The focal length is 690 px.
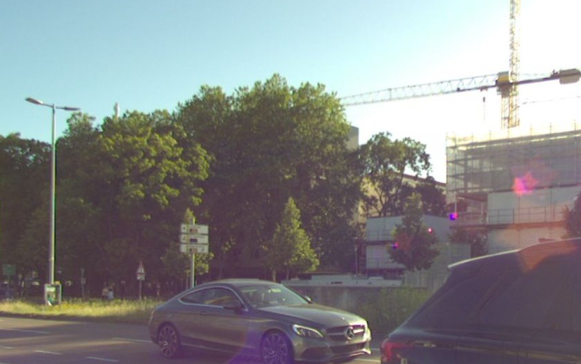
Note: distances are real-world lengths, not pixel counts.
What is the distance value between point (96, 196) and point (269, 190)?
18.4 m

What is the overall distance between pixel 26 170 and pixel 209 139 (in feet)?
68.6

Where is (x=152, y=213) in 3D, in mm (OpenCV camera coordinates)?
(-13801, 3142, 70255)

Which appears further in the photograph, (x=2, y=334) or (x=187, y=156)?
(x=187, y=156)

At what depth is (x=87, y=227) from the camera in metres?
60.1

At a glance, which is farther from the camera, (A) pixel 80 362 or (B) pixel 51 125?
(B) pixel 51 125

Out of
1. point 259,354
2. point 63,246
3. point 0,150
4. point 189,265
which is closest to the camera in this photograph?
point 259,354

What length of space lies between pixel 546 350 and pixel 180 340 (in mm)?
9819

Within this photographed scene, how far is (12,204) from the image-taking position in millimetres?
76144

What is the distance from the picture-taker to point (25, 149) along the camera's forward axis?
79.5 m

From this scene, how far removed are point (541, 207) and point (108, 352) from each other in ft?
142

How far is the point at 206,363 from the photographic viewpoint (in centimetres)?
1189

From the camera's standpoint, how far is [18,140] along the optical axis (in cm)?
8059

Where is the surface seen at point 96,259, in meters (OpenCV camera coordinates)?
(-19.01, 7.51, 68.70)

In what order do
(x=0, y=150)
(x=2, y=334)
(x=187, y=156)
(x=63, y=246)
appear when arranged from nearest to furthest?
(x=2, y=334) < (x=63, y=246) < (x=187, y=156) < (x=0, y=150)

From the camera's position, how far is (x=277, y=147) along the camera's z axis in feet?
264

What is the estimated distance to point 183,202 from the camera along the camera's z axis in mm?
66324

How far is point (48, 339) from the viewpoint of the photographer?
1744 centimetres

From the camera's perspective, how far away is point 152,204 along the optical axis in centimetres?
6637

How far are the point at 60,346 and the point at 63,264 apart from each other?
152ft

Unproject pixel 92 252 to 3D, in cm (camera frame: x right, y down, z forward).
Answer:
(-2004, 709, 7103)

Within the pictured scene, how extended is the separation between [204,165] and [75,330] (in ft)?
154

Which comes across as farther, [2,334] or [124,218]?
[124,218]
